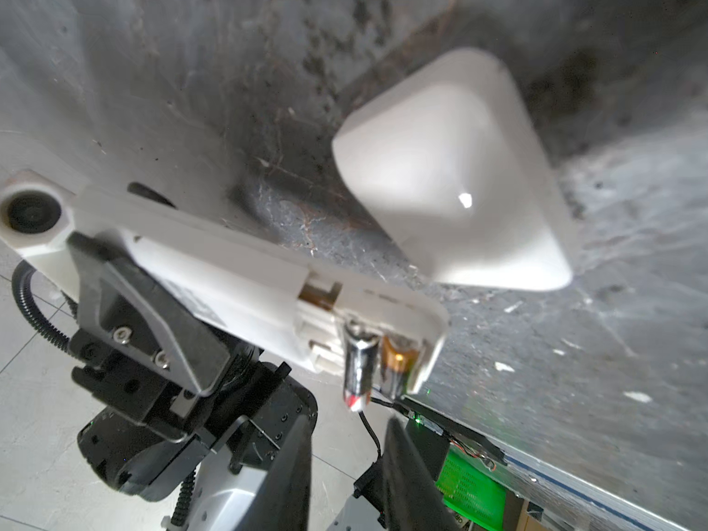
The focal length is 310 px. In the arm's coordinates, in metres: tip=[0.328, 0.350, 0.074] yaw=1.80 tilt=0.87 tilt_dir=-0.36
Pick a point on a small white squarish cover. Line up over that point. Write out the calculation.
Small white squarish cover: at (446, 169)
Where the gripper would land: (361, 401)
Gap right in the picture ≈ -0.009 m (measured in the arm's xy plane; from this camera angle, the point appears right of the landing spot)
Gap up in the picture ≈ 0.060 m
Picture right, in the arm's axes = (cos(yaw), sin(yaw)) = (cos(1.80), sin(1.80)) = (-0.227, 0.974)
Picture up, in the arm's axes = (-sin(yaw), cos(yaw)) = (-0.974, -0.227)
Move = gap right · picture right + gap up · picture up = -0.009 · (-0.227, 0.974) + 0.060 · (-0.974, -0.227) = (-0.056, -0.022) m
New position = tip + move = (0.328, 0.350) + (-0.056, -0.022) = (0.272, 0.328) m
Length of the move = √((-0.056)² + (-0.022)²) = 0.060 m
Lined up already (within 0.02 m)? 0.060 ≥ 0.02, so no
